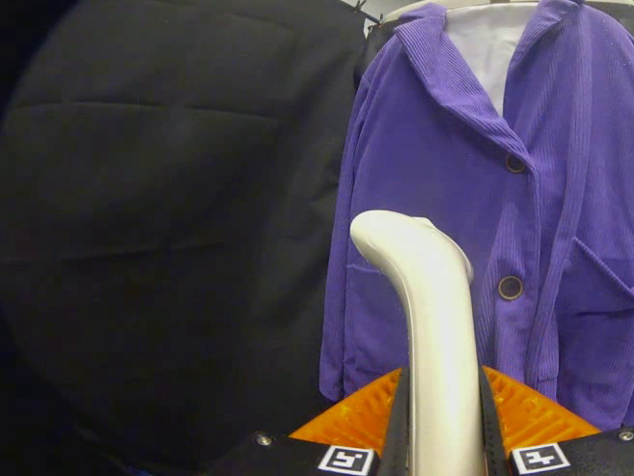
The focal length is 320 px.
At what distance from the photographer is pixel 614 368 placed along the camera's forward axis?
16.1 cm

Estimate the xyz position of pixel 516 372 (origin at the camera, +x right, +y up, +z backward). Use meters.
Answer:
(0.150, -0.130, -0.198)

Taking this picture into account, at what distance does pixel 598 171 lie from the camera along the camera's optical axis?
6.97 inches

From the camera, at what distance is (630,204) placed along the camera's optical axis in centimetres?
16.1

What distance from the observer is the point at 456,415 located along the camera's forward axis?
0.086 meters

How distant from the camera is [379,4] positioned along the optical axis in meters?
1.700

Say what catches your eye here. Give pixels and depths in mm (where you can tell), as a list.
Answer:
- black cloth wall (162, 192)
- purple jacket (509, 202): 225 mm
- garment steamer (437, 356): 107 mm

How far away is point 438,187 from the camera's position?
0.281 metres

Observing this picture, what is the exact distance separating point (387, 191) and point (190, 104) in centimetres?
62.7

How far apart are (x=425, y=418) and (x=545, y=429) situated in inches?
1.66

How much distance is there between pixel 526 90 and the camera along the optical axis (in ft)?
0.729

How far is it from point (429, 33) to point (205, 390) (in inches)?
38.64

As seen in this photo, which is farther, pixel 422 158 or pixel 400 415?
pixel 422 158

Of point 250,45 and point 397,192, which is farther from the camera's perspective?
point 250,45

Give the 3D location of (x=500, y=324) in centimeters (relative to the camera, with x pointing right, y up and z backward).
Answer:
(14.3, -8.4, -21.7)

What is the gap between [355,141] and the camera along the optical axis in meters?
0.361

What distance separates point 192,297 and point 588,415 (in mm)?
809

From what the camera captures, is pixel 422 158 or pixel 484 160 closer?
pixel 484 160
